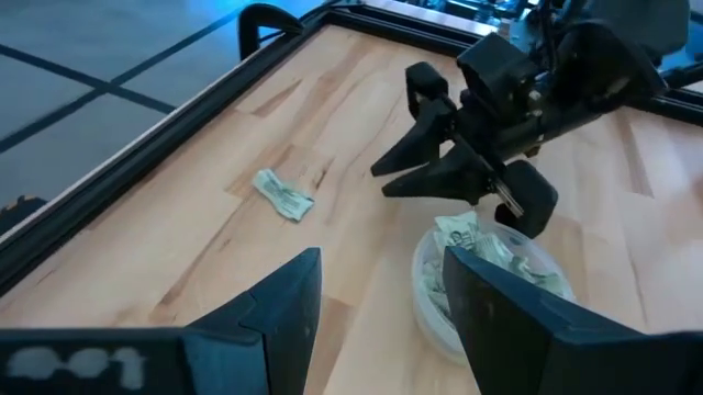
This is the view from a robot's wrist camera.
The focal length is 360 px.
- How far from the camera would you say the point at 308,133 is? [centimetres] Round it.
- roughly 40 centimetres
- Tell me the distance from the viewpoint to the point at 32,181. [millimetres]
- roughly 1322 millimetres
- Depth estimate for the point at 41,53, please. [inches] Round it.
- roughly 76 inches
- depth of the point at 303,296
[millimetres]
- roughly 81 millimetres
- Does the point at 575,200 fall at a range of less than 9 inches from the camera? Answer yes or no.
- no
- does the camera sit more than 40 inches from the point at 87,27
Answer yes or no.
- yes
